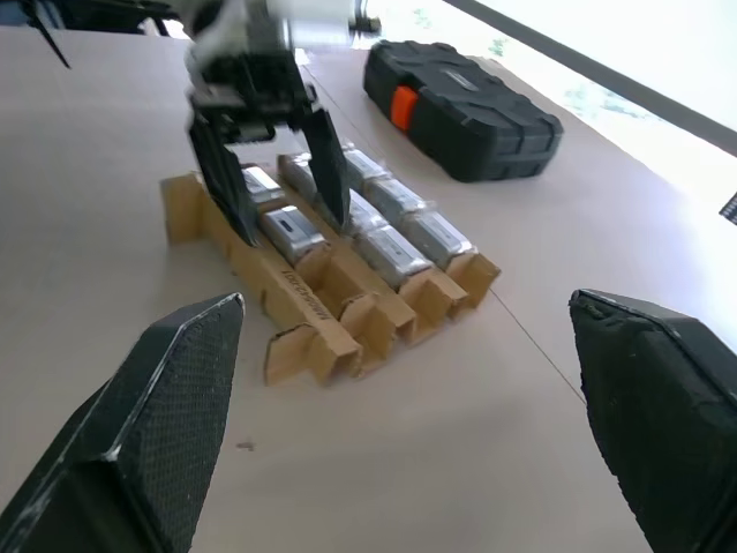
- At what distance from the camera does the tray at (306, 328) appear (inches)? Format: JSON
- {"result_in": 9.4}
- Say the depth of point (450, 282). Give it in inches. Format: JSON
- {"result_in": 11.3}
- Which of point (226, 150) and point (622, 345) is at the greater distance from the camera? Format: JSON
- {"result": "point (226, 150)"}
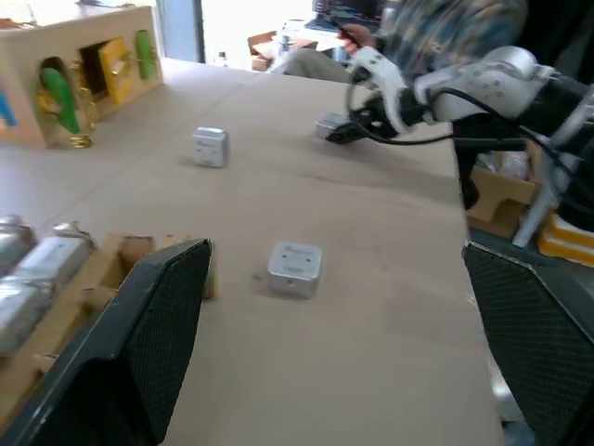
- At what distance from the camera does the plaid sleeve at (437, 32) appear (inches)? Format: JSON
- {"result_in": 35.2}
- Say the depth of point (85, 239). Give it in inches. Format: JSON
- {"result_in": 10.0}
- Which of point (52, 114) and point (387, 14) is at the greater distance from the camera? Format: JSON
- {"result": "point (387, 14)"}
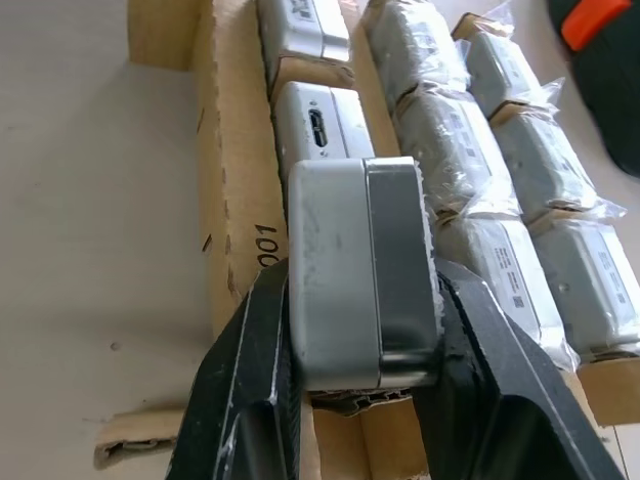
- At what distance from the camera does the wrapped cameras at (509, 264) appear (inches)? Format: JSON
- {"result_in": 4.3}
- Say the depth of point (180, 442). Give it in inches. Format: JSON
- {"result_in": 2.1}
